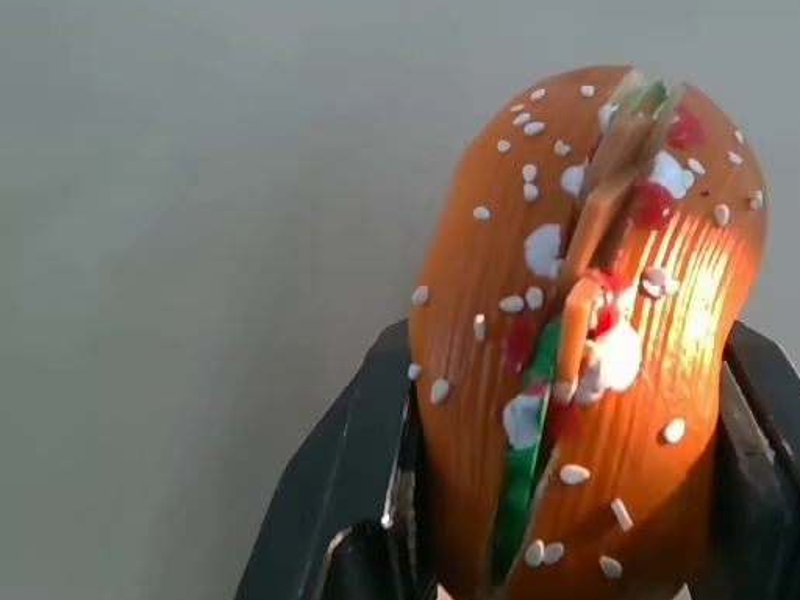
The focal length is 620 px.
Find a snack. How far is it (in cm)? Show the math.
Pixel: (594, 253)
Edge pixels: (409, 320), (718, 379)
Apparent size = √((718 − 409)² + (379 − 320)²) = 315 px
Real size ≈ 3.4 cm
Depth = focal length × real size ÷ apparent size = 620 × 3.4 ÷ 315 = 6.7 cm
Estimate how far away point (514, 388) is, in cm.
6.1
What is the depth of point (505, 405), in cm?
6.1
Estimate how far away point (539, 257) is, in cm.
6.3
